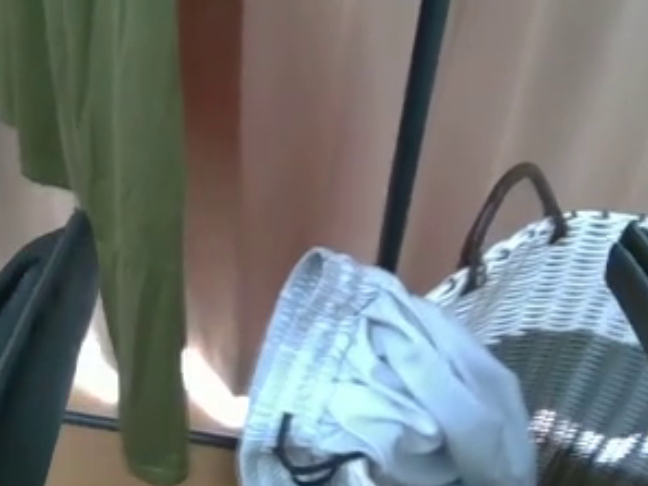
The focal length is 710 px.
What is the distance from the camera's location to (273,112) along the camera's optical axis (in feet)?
2.604

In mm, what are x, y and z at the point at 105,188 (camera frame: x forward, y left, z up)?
(479, 148, 37)

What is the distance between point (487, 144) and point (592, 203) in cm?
15.0

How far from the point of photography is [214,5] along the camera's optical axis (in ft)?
2.400

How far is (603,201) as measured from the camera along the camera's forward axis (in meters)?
0.791

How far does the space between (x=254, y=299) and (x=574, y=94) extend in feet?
1.556

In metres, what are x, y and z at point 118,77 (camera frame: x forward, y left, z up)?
(0.426, 0.123, 0.099)

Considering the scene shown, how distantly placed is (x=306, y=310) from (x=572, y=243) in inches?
13.25

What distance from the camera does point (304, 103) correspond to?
0.791 metres

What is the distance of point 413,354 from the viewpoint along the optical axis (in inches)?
16.76

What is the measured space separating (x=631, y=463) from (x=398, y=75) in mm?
496

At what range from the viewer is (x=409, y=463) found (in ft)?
1.408

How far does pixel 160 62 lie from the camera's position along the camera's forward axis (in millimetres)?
437

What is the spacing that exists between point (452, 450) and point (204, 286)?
0.558 m

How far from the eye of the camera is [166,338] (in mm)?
537

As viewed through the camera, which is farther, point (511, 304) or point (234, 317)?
point (234, 317)

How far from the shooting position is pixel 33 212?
0.928 meters

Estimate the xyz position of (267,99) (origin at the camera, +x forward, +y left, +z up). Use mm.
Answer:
(785, 62, 157)

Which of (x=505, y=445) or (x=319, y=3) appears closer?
(x=505, y=445)

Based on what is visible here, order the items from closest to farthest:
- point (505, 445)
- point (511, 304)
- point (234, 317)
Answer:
point (505, 445), point (511, 304), point (234, 317)

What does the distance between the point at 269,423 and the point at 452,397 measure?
0.113 m

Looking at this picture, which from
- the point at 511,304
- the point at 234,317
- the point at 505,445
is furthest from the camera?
the point at 234,317
